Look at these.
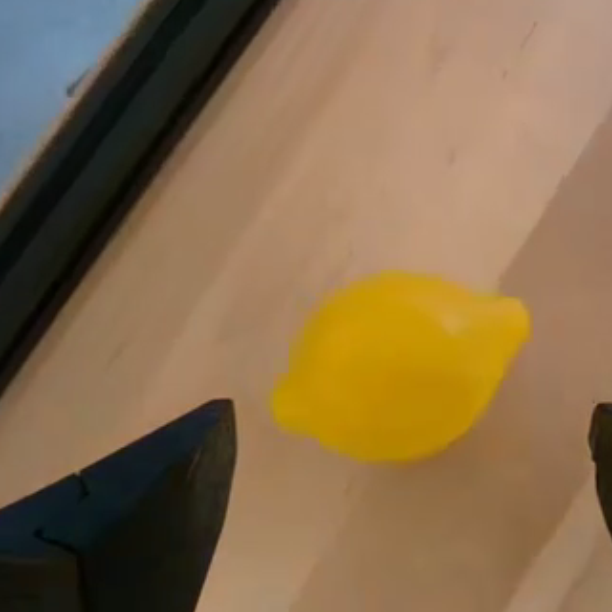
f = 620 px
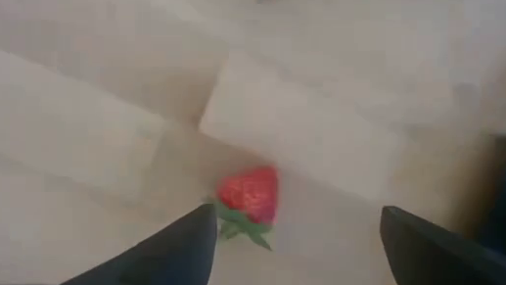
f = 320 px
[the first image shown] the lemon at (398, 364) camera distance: 0.133 m
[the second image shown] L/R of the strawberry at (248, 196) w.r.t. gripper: left
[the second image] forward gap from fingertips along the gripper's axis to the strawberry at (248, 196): 0.032 m
